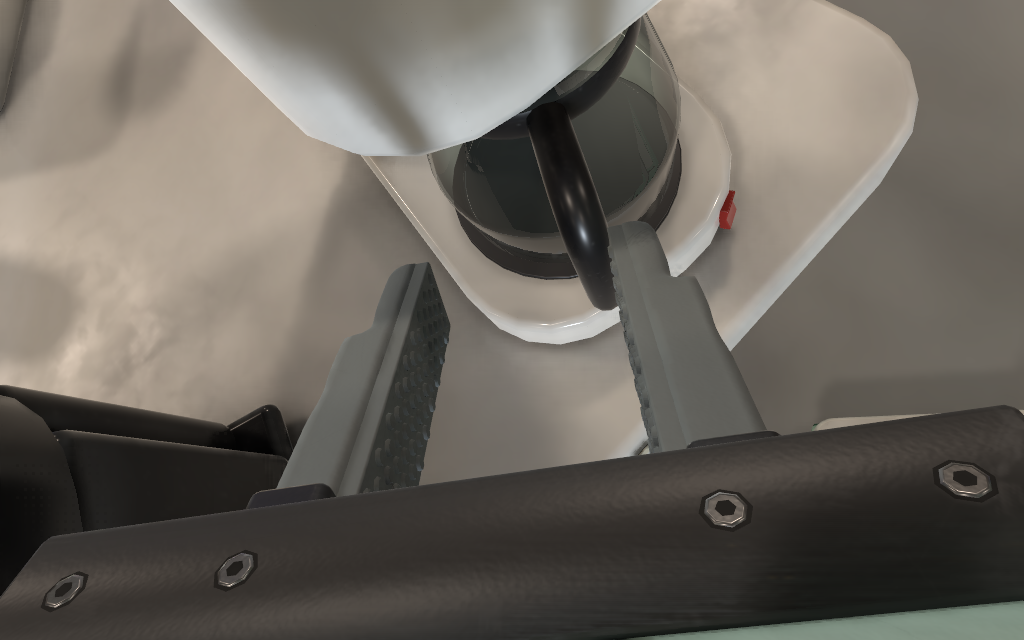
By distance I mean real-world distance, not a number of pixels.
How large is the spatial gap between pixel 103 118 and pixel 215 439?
350mm

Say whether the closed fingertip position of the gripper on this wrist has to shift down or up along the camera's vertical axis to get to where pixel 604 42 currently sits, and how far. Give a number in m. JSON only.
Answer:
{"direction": "up", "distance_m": 0.069}

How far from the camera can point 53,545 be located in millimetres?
74

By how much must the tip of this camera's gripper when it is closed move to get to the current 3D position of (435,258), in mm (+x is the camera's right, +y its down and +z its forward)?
(-54, -31, 255)

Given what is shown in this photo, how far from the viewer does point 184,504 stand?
26.9 centimetres

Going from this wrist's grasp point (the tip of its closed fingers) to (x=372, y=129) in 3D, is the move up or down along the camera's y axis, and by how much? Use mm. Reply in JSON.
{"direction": "up", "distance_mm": 42}

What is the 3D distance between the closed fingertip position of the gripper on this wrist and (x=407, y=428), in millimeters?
55

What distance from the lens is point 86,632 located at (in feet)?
0.20

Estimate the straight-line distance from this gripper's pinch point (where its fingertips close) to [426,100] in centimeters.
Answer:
5.3

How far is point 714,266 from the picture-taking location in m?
0.36

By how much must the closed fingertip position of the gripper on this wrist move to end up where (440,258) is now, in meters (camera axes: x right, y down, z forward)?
(-0.046, -0.027, 0.216)

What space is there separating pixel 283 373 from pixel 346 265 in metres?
0.09

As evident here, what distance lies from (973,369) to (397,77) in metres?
1.11

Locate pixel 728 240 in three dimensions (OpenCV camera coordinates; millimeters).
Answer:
(128, -47, 360)

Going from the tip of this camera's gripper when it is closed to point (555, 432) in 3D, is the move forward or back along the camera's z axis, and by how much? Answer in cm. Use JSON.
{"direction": "forward", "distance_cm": 20.2}

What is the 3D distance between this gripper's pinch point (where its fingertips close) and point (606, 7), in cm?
7.7

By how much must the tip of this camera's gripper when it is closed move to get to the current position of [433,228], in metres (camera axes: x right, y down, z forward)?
(-0.051, -0.045, 0.220)

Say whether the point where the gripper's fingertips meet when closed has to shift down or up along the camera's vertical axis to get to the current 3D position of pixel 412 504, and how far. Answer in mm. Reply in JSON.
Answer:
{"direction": "down", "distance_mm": 30}

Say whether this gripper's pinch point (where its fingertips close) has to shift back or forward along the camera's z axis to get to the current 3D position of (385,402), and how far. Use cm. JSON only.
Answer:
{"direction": "back", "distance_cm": 4.7}

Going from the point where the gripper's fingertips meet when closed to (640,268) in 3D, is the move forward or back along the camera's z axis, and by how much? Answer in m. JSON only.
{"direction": "back", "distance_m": 0.029}
